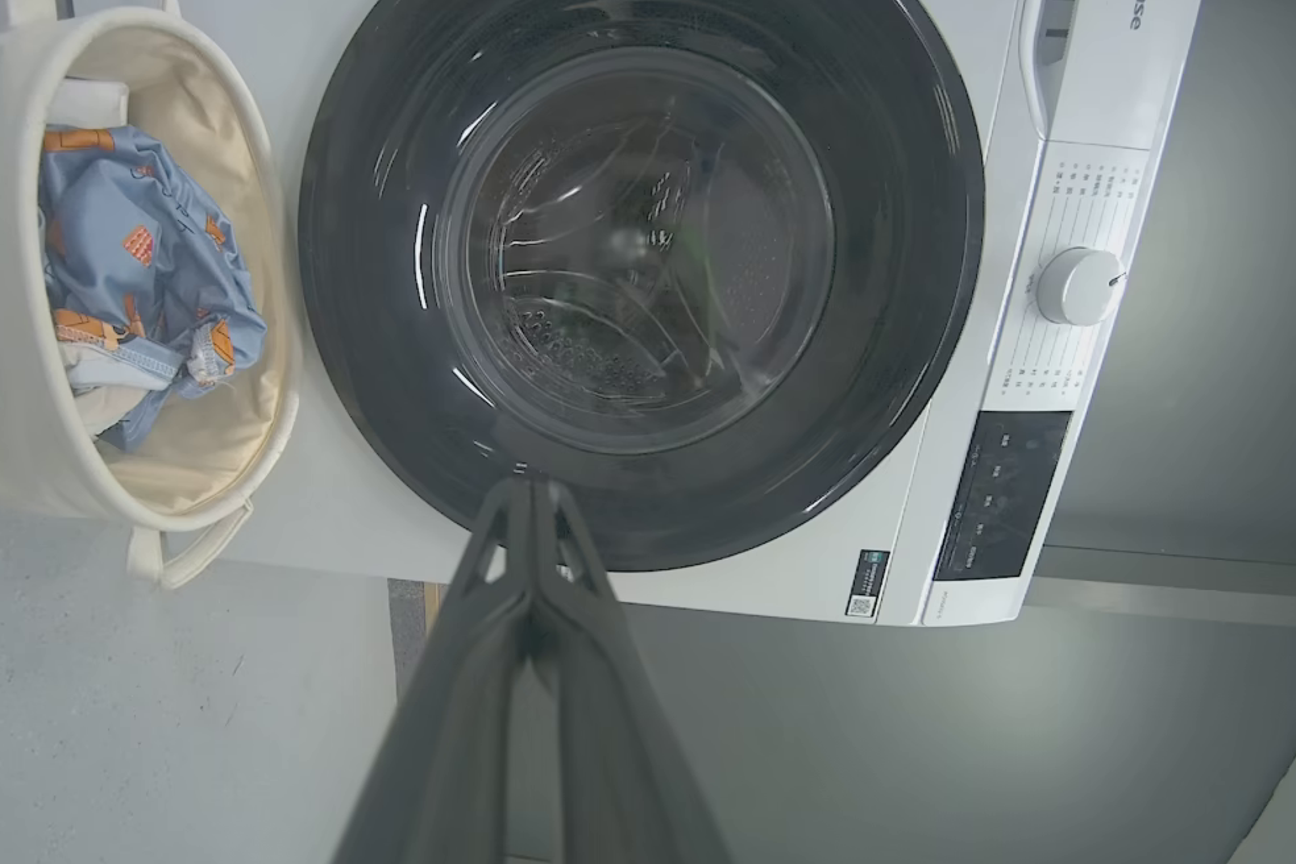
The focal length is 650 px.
Suppose the white round dial and a cup placed at the exact middle of the image trade positions. Which way does the cup travel, right or left?
(A) right
(B) left
A
Would the NumPy slice img[:, :img.shape[1] // 2] include the white round dial?
(A) no
(B) yes
A
Say the white washing machine near x=900, y=543 is blown rightward. Does it drift toward the middle or the edge of the image?
(A) the edge
(B) the middle
A
